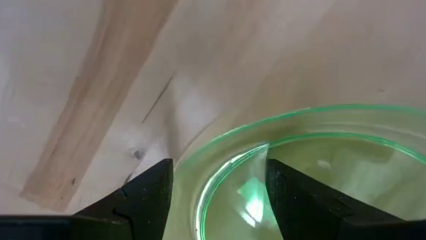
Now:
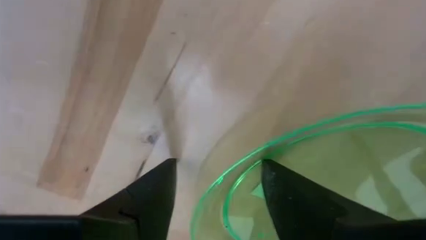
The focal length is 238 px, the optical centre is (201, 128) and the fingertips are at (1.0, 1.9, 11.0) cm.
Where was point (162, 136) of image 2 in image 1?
[149, 152]
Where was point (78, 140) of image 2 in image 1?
[69, 151]
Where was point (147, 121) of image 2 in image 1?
[136, 137]
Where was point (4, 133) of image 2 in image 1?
out of view
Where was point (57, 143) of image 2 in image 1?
[48, 152]
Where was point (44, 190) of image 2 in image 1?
[26, 201]
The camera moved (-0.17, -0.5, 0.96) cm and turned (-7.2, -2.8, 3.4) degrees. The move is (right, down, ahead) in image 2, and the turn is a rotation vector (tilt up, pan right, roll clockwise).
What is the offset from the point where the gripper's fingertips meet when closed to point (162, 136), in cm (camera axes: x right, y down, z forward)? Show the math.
Same point in image 1: (149, 152)
Lens distortion: small
Without the rotation = (149, 152) rotated by (7.2, 2.8, -3.4) degrees = (162, 125)
Shift in y = 125 - 136 = -11 px
Pixels from centre = 125 - 128 = -3 px
Depth = (focal length · move down - pixels from centre · move ahead) / shift = (238 · (-0.5) - (-3) · 0.96) / (-11) = (-119 - (-2.88)) / (-11) = -116.12 / (-11) = 10.6 cm
Right of the camera = (x - centre x) · depth / focal length = (162 - 201) · 10.6 / 238 = -1.7 cm
Down from the camera = (y - centre y) · depth / focal length = (136 - 128) · 10.6 / 238 = 0.4 cm
Offset = (right, down, depth) - fingertips = (-1.7, 0.4, 10.6) - (1.0, 1.9, 11.0) = (-2.7, -1.5, -0.4) cm
Would the fingertips close on that exact spot? maybe
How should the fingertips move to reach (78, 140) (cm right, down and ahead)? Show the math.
Same point in image 1: (69, 151)
Lens distortion: small
Without the rotation = (69, 151) rotated by (7.2, 2.8, -3.4) degrees = (85, 128)
Shift in y = 128 - 140 = -12 px
Pixels from centre = 128 - 128 = 0 px
Depth = (focal length · move down - pixels from centre · move ahead) / shift = (238 · (-0.5) - 0 · 0.96) / (-12) = (-119 - 0) / (-12) = -119 / (-12) = 9.9 cm
Right of the camera = (x - centre x) · depth / focal length = (78 - 201) · 9.9 / 238 = -5.1 cm
Down from the camera = (y - centre y) · depth / focal length = (140 - 128) · 9.9 / 238 = 0.5 cm
Offset = (right, down, depth) - fingertips = (-5.1, 0.5, 9.9) - (1.0, 1.9, 11.0) = (-6.1, -1.4, -1.1) cm
Would the fingertips close on that exact spot? no
